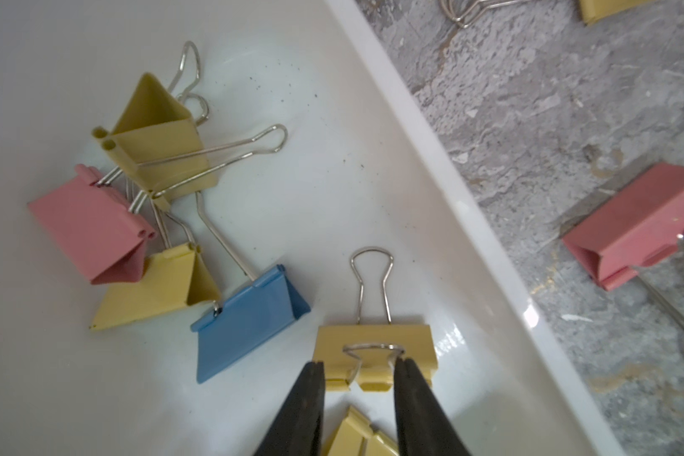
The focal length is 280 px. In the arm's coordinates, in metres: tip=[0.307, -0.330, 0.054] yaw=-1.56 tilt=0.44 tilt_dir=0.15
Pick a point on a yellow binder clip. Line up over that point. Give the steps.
Yellow binder clip: at (350, 346)
Where the gripper would land: (363, 330)
Offset right in the image ~ -0.005 m
Offset up in the image ~ -0.004 m
Image right, in the arm's axes = (cos(yaw), sin(yaw)) = (cos(-1.56), sin(-1.56)) = (0.011, -1.000)
Image up, in the arm's axes = (-sin(yaw), cos(yaw)) = (1.000, 0.011)
Move = offset right * image right + offset up * image up = -0.005 * (0.011, -1.000) + (-0.004) * (1.000, 0.011) = (-0.004, 0.005) m
Goal = tip + move = (0.307, -0.330) + (-0.004, 0.005) = (0.303, -0.325) m
Distance to move = sqrt((-0.004)**2 + 0.005**2) = 0.006 m
Lined up to begin with (within 0.02 m)? 0.006 < 0.02, so yes
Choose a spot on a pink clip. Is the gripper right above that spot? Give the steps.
Pink clip: at (101, 236)
Where the gripper would land: (363, 330)
Offset right in the image ~ -0.103 m
Offset up in the image ~ 0.041 m
Image right, in the arm's axes = (cos(yaw), sin(yaw)) = (cos(-1.56), sin(-1.56)) = (0.011, -1.000)
Image up, in the arm's axes = (-sin(yaw), cos(yaw)) = (1.000, 0.011)
Move = offset right * image right + offset up * image up = -0.103 * (0.011, -1.000) + 0.041 * (1.000, 0.011) = (0.040, 0.103) m
Goal = tip + move = (0.307, -0.330) + (0.040, 0.103) = (0.347, -0.227) m
Distance to move = sqrt(0.040**2 + 0.103**2) = 0.110 m
Lined up (within 0.02 m)? 0.110 >= 0.02, so no
